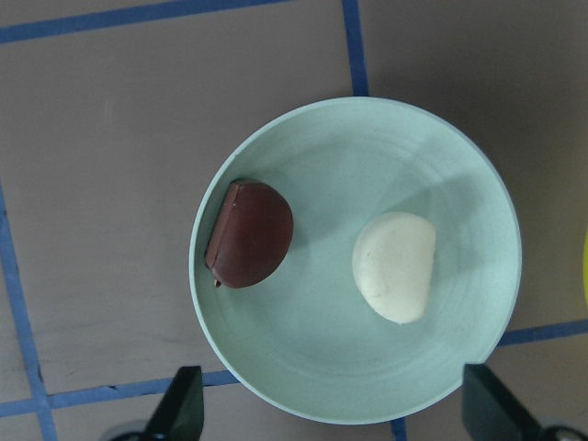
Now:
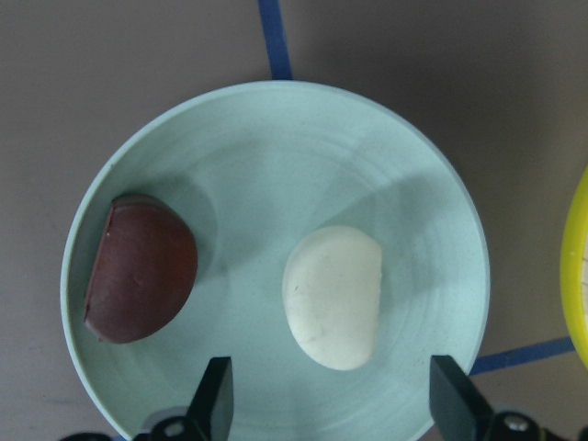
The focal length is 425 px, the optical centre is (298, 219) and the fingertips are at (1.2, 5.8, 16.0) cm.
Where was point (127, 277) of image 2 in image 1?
[245, 237]
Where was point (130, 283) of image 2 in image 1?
[247, 242]
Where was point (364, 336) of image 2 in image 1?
[419, 296]
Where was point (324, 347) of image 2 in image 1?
[387, 302]
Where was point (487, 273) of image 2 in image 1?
[519, 257]
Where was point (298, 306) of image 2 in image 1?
[368, 268]
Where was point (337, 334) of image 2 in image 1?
[398, 292]
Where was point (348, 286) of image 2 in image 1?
[409, 255]
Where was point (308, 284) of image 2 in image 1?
[377, 252]
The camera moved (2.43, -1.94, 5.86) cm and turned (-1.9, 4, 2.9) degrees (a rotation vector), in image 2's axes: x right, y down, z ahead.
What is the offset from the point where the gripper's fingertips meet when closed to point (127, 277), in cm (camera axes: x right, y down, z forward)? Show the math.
Match in image 1: (245, 237)
Lens distortion: small
Without the rotation = (245, 237) rotated by (1.9, -4, -2.9) degrees = (215, 226)
Disparity in x = 215 - 127 = 88 px
Pixels from centre = 215 - 298 = -83 px
Depth = (focal length · move right - pixels from centre · move ahead) / disparity = (425 · 2.43 - (-83) · 5.86) / 88 = (1032.75 - (-486.38)) / 88 = 1519.13 / 88 = 17.3 cm
Right of the camera = (x - centre x) · depth / focal length = (127 - 298) · 17.3 / 425 = -7.0 cm
Down from the camera = (y - centre y) · depth / focal length = (277 - 219) · 17.3 / 425 = 2.4 cm
From the fingertips = (right, down, depth) - fingertips = (-7.0, 2.4, 17.3) - (1.2, 5.8, 16.0) = (-8.2, -3.4, 1.3) cm
Would closing now pinch that exact spot? no
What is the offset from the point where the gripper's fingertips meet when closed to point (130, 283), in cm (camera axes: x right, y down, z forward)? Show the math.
Match in image 1: (247, 242)
Lens distortion: small
Without the rotation = (247, 242) rotated by (1.9, -4, -2.9) degrees = (218, 231)
Disparity in x = 218 - 130 = 88 px
Pixels from centre = 218 - 298 = -80 px
Depth = (focal length · move right - pixels from centre · move ahead) / disparity = (425 · 2.43 - (-80) · 5.86) / 88 = (1032.75 - (-468.8)) / 88 = 1501.55 / 88 = 17.1 cm
Right of the camera = (x - centre x) · depth / focal length = (130 - 298) · 17.1 / 425 = -6.8 cm
Down from the camera = (y - centre y) · depth / focal length = (283 - 219) · 17.1 / 425 = 2.6 cm
From the fingertips = (right, down, depth) - fingertips = (-6.8, 2.6, 17.1) - (1.2, 5.8, 16.0) = (-8.0, -3.2, 1.1) cm
Would closing now pinch that exact spot? no
